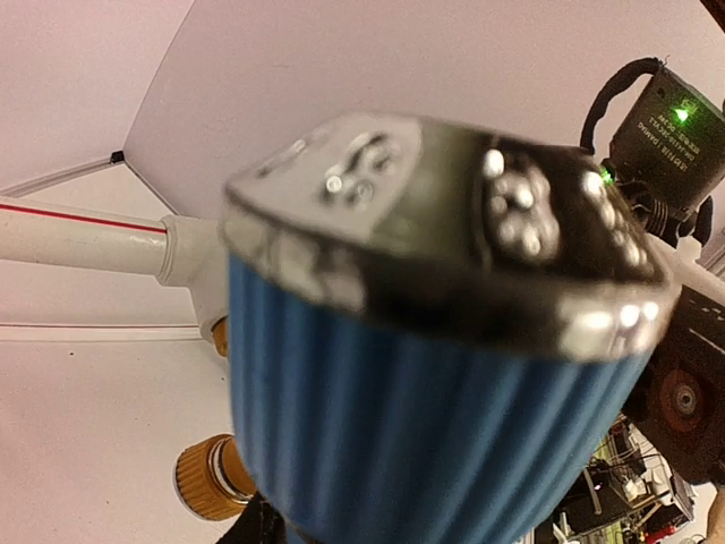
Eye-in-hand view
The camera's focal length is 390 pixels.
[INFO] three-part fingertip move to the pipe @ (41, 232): 12.1 cm to the left, 4.9 cm up and 4.6 cm forward
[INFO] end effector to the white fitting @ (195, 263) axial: 8.5 cm
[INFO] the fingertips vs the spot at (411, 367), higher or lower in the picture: lower
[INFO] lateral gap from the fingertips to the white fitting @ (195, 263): 7.1 cm to the left
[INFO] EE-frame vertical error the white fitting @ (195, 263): 1.8 cm up
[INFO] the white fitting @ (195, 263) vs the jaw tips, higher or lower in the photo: higher
